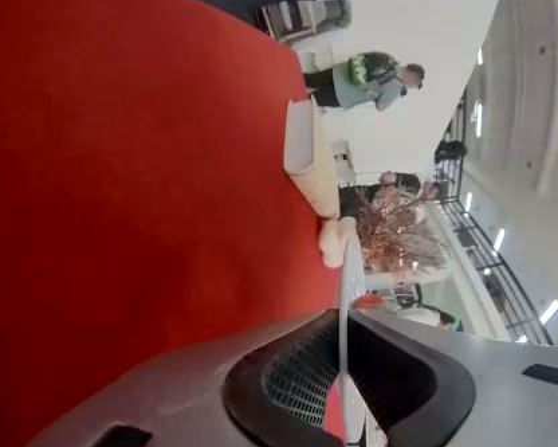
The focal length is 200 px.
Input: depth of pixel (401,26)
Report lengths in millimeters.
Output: 1545 millimeters.
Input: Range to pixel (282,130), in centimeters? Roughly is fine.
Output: 29 centimeters.
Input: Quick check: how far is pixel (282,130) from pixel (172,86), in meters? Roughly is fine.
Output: 0.19 meters.
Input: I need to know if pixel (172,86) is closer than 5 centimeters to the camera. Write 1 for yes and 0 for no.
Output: 0
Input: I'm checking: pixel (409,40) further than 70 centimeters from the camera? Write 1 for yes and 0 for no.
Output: 1
